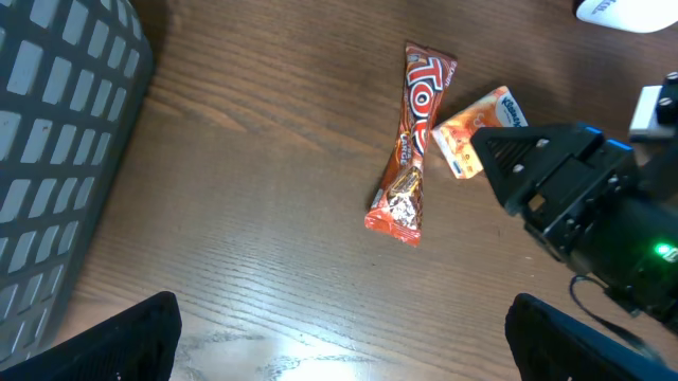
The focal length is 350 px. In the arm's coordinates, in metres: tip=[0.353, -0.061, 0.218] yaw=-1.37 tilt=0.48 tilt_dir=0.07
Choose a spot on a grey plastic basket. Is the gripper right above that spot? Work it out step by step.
Grey plastic basket: pixel (53, 159)
Where the gripper would land: (323, 230)
Error right in the image: about -0.172 m
Error up in the image: about 0.053 m
Image right, in the arm's axes = (cos(yaw), sin(yaw)) = (cos(-1.37), sin(-1.37)) = (0.199, -0.980)
Image up, in the arm's axes = (-sin(yaw), cos(yaw)) = (0.980, 0.199)
Move = error right * image right + error up * image up = -0.172 * (0.199, -0.980) + 0.053 * (0.980, 0.199) = (0.018, 0.179) m
Target = tip + move = (0.353, -0.061) + (0.018, 0.179) = (0.371, 0.118) m
Distance to move = sqrt(0.018^2 + 0.179^2) = 0.180 m
Lined up (within 0.02 m)? 0.180 >= 0.02, so no
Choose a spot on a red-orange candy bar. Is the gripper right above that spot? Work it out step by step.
Red-orange candy bar: pixel (411, 143)
Where the gripper would land: (323, 230)
Error right in the image: about 0.078 m
Error up in the image: about 0.080 m
Image right, in the arm's axes = (cos(yaw), sin(yaw)) = (cos(-1.37), sin(-1.37)) = (0.199, -0.980)
Image up, in the arm's axes = (-sin(yaw), cos(yaw)) = (0.980, 0.199)
Move = error right * image right + error up * image up = 0.078 * (0.199, -0.980) + 0.080 * (0.980, 0.199) = (0.094, -0.061) m
Target = tip + move = (0.353, -0.061) + (0.094, -0.061) = (0.447, -0.122) m
Distance to move = sqrt(0.094^2 + (-0.061)^2) = 0.112 m
Lined up (within 0.02 m)? 0.112 >= 0.02, so no
